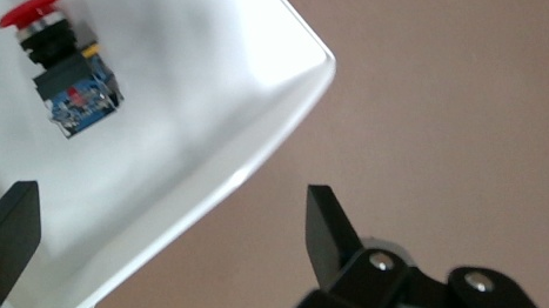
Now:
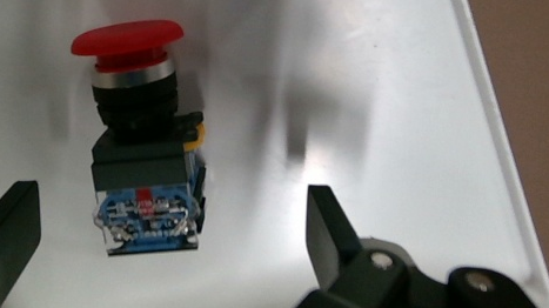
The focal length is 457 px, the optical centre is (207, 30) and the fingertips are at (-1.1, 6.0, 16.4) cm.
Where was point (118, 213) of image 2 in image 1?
[62, 109]
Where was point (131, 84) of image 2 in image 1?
[38, 30]
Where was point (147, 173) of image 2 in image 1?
[68, 78]
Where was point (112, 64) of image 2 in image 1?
[23, 24]
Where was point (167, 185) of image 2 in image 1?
[82, 80]
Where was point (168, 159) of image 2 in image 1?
[76, 65]
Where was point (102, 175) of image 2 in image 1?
[44, 91]
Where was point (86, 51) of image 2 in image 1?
[7, 23]
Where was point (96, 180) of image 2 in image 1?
[42, 95]
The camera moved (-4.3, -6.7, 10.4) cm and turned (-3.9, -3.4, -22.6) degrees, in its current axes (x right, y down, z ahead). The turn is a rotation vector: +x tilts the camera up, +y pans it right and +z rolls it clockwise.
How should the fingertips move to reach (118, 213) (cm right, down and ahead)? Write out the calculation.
In image 1: (62, 109)
Lens distortion: small
Corrected for the turn = (62, 109) rotated by (3.9, 3.4, 22.6) degrees = (79, 22)
Parallax in y = 22 − 213 = -191 px
Pixels from centre = 22 − 30 = -8 px
Depth = (focal length × move down − pixels from centre × move ahead) / parallax = (457 × (-6.7) − (-8) × 10.4) / (-191) = (-3061.9 − (-83.2)) / (-191) = -2978.7 / (-191) = 15.6 cm
Right of the camera = (x − centre x) × depth / focal length = (118 − 207) × 15.6 / 457 = -3.0 cm
Down from the camera = (y − centre y) × depth / focal length = (213 − 30) × 15.6 / 457 = 6.2 cm
Offset = (right, down, depth) − fingertips = (-3.0, 6.2, 15.6) − (-1.1, 6.0, 16.4) = (-1.9, 0.2, -0.8) cm
Would the fingertips close on that exact spot? yes
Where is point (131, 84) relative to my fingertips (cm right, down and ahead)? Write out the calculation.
In image 1: (38, 30)
Lens distortion: small
Corrected for the turn = (38, 30) rotated by (3.9, 3.4, 22.6) degrees = (85, -59)
Parallax in y = -59 − 84 = -143 px
Pixels from centre = -59 − 30 = -89 px
Depth = (focal length × move down − pixels from centre × move ahead) / parallax = (457 × (-6.7) − (-89) × 10.4) / (-143) = (-3061.9 − (-925.6)) / (-143) = -2136.3 / (-143) = 14.9 cm
Right of the camera = (x − centre x) × depth / focal length = (131 − 207) × 14.9 / 457 = -2.5 cm
Down from the camera = (y − centre y) × depth / focal length = (84 − 30) × 14.9 / 457 = 1.8 cm
Offset = (right, down, depth) − fingertips = (-2.5, 1.8, 14.9) − (-1.1, 6.0, 16.4) = (-1.4, -4.2, -1.5) cm
Would the fingertips close on that exact spot? no
